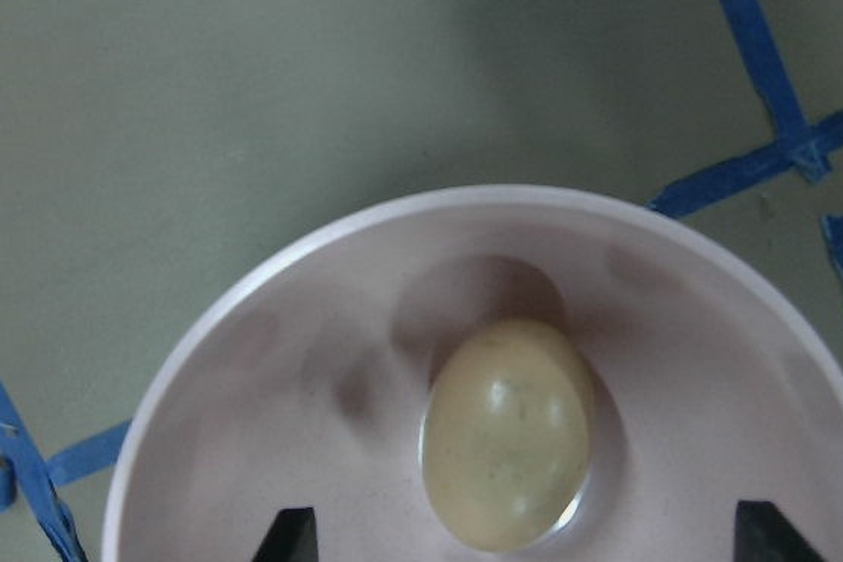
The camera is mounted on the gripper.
Would the egg go between two walls 3 centimetres apart?
Options: No | Yes
No
From the camera, how far is the egg?
Options: 7.6 centimetres | 16.5 centimetres | 3.5 centimetres
16.5 centimetres
